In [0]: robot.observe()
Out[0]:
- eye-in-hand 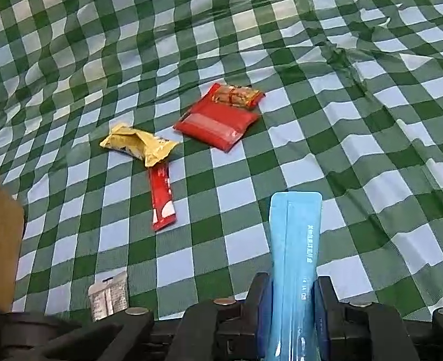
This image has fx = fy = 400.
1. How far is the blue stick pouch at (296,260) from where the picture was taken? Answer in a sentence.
Relative to the camera, the blue stick pouch at (296,260) sits at a depth of 0.14 metres.
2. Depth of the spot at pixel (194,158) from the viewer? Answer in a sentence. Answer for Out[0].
The camera sees the spot at pixel (194,158) at a depth of 0.39 metres.
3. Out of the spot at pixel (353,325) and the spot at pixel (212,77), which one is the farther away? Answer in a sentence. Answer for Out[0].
Between the spot at pixel (353,325) and the spot at pixel (212,77), the greater distance from the camera belongs to the spot at pixel (212,77).
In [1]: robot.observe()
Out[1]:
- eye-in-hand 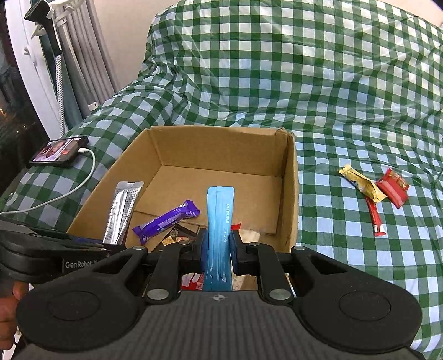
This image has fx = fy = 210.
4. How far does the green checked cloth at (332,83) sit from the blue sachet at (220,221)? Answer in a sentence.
Measured point to point, the blue sachet at (220,221) and the green checked cloth at (332,83) are 0.52 metres apart.
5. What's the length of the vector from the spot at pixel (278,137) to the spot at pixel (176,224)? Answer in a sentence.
A string stretched from the spot at pixel (278,137) to the spot at pixel (176,224) would measure 0.21 metres.
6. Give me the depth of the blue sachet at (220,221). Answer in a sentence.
Seen from the camera, the blue sachet at (220,221) lies at a depth of 0.14 metres.
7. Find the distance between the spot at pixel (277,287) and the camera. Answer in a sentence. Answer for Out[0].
The spot at pixel (277,287) appears at a camera distance of 0.13 metres.
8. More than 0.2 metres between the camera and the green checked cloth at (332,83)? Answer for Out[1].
Yes.
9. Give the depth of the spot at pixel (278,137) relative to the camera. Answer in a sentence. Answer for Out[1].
The estimated depth of the spot at pixel (278,137) from the camera is 0.32 metres.
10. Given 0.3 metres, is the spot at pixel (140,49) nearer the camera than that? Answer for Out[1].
No.
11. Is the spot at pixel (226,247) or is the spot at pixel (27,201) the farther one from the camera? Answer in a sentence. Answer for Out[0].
Of the spot at pixel (226,247) and the spot at pixel (27,201), the one sitting further away is the spot at pixel (27,201).
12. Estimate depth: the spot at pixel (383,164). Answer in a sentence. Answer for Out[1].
The camera depth at the spot at pixel (383,164) is 0.38 metres.
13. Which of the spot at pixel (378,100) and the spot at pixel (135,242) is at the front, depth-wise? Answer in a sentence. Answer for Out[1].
Checking the spot at pixel (378,100) against the spot at pixel (135,242), the one with less depth is the spot at pixel (135,242).
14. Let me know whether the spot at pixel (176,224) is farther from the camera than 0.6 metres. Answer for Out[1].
No.
